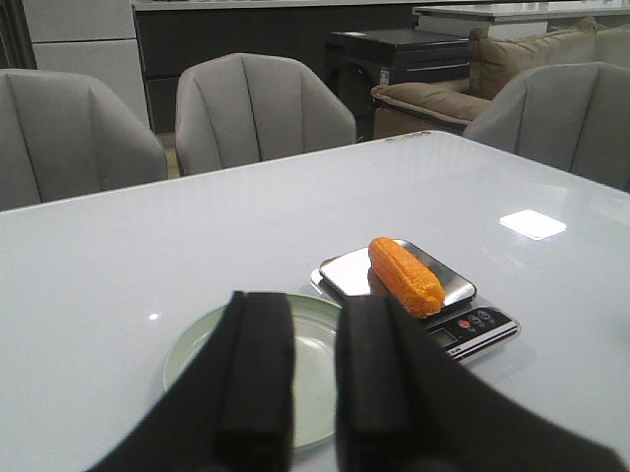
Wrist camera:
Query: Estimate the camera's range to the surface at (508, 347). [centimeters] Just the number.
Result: 50.7
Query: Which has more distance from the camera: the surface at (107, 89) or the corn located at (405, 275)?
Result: surface at (107, 89)
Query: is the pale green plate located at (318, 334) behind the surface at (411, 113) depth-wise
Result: No
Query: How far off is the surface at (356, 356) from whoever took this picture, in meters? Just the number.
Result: 0.091
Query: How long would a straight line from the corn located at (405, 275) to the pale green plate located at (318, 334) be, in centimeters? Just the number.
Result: 11.1
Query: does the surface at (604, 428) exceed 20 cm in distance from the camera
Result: Yes
